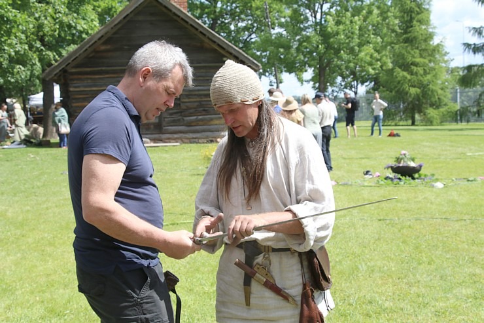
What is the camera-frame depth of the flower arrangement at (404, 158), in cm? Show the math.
Edge pixels: (394, 160), (414, 160)
Actual size across the view ≈ 37.9 cm
Size in pixels = 414 - 394 = 20 px
Focal length ≈ 570 px
Depth = focal length * actual size / size in pixels = 570 * 37.9 / 20 = 1080.2 cm
